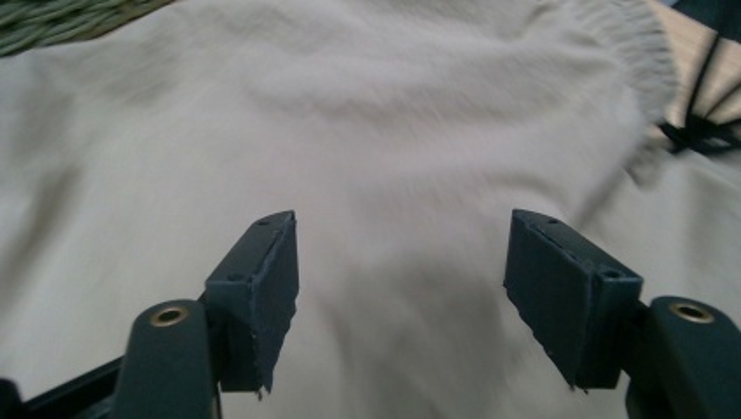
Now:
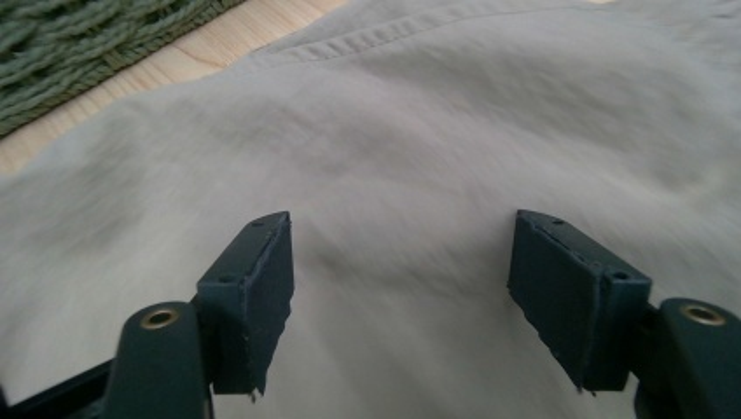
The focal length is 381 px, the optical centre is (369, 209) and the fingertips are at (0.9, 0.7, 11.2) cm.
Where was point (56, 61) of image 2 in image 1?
[90, 5]
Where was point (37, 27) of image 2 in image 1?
out of view
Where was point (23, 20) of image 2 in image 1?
out of view
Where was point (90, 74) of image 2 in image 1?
[109, 19]
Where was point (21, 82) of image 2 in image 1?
[61, 19]
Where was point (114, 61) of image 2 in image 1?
[130, 11]
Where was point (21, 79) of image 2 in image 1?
[60, 16]
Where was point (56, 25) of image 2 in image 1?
out of view
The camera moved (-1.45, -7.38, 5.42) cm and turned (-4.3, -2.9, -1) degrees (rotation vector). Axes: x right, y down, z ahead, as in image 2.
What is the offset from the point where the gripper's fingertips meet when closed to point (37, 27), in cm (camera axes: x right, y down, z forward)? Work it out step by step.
Match in image 1: out of view, so can't triangulate
Depth by eye ≈ 13.4 cm
Right of the camera ≈ -11.8 cm
Down from the camera ≈ -6.5 cm
From the fingertips = (right, down, depth) - fingertips = (-11.8, -6.5, 13.4) - (0.9, 0.7, 11.2) = (-12.7, -7.2, 2.2) cm
Between the fingers? no
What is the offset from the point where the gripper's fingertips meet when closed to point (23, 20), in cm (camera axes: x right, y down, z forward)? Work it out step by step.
Match in image 1: out of view, so can't triangulate
Depth by eye ≈ 13.0 cm
Right of the camera = (x - centre x) · depth / focal length = (23 - 369) · 13.0 / 381 = -11.8 cm
Down from the camera = (y - centre y) · depth / focal length = (20 - 209) · 13.0 / 381 = -6.4 cm
From the fingertips = (right, down, depth) - fingertips = (-11.8, -6.4, 13.0) - (0.9, 0.7, 11.2) = (-12.7, -7.1, 1.8) cm
Between the fingers? no
